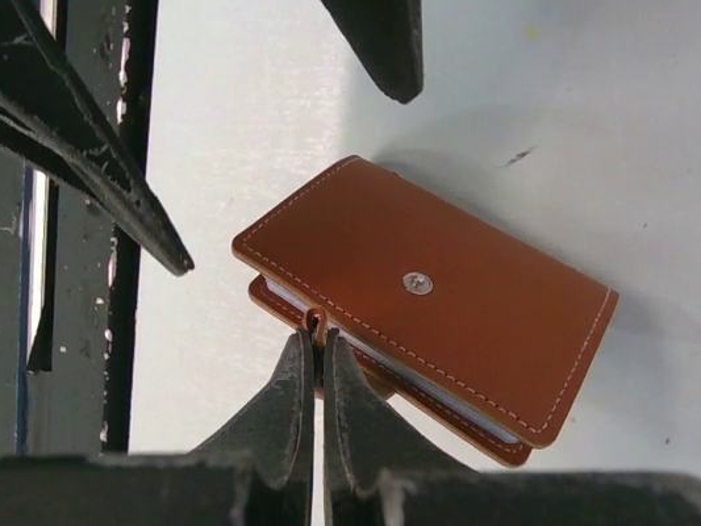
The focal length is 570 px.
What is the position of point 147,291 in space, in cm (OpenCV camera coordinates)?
(-9.9, 1.4, 27.2)

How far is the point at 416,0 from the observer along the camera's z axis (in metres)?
0.152

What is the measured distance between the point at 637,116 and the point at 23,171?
28.3 cm

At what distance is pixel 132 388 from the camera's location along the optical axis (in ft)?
0.916

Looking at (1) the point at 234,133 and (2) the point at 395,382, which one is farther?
(1) the point at 234,133

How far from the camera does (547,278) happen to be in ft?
0.593

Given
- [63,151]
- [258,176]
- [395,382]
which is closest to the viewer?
[63,151]

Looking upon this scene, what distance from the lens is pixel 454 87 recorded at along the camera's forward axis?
214 mm

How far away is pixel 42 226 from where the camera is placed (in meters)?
0.293

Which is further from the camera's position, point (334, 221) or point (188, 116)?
point (188, 116)

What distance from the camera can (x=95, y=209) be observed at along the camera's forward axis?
279 millimetres

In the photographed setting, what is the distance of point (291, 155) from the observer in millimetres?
240

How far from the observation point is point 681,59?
0.617ft

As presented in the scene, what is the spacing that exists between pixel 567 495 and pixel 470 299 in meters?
0.137

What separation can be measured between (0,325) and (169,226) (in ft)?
0.763

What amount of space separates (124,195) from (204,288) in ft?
0.469

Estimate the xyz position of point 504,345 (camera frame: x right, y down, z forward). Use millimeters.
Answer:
(42, 23, 157)

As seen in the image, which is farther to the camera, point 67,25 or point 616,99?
point 67,25

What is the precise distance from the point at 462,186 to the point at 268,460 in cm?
16.2

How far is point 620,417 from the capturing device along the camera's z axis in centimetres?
19.9

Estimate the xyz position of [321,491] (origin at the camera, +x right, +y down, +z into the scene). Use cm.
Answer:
(-0.3, 2.7, 6.5)

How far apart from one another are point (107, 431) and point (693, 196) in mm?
279

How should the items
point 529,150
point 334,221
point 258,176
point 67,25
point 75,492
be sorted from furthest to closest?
point 67,25 → point 258,176 → point 529,150 → point 334,221 → point 75,492
